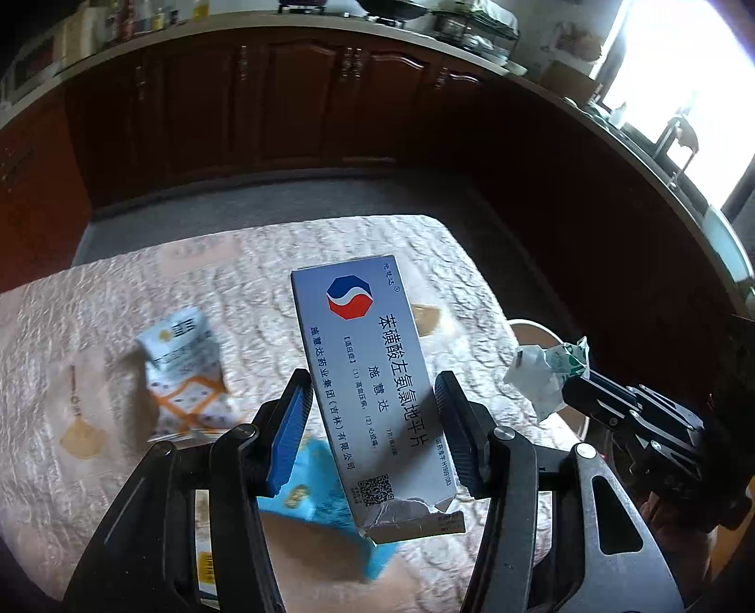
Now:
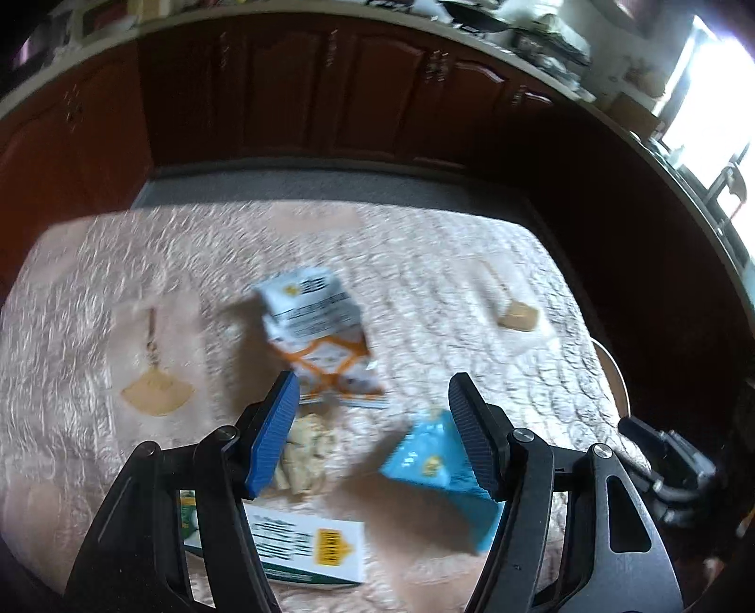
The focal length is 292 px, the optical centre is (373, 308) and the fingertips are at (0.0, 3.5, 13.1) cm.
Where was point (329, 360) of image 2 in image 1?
[192, 400]
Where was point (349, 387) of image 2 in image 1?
[210, 424]
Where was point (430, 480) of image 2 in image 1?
[291, 511]
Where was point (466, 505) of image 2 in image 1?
[335, 535]
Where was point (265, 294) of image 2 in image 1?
[145, 342]
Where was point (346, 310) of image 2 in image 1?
[209, 348]
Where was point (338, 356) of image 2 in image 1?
[200, 395]
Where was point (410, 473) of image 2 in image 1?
[275, 504]
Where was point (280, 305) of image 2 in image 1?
[158, 351]
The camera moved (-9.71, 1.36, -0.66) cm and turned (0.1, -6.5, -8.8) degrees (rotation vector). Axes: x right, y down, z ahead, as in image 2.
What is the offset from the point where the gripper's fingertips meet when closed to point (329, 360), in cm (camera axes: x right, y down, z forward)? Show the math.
Match in image 1: (192, 400)
Lens distortion: too large to triangulate
Depth: about 20.8 cm
Right of the camera: about -3.3 cm
Down from the camera: about 3.8 cm
From the fingertips = (right, down, depth) - fingertips = (-3.3, 3.8, 20.8) - (0.0, 3.5, 13.1) = (-3.3, 0.3, 7.7) cm
Between the fingers? no
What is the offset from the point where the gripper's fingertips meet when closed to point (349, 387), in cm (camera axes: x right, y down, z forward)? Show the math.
Match in image 1: (210, 424)
Lens distortion: too large to triangulate
Depth: about 20.4 cm
Right of the camera: about -1.7 cm
Down from the camera: about 5.7 cm
From the fingertips = (right, down, depth) - fingertips = (-1.7, 5.7, 20.4) - (0.0, 3.5, 13.1) = (-1.7, 2.2, 7.3) cm
Between the fingers? no
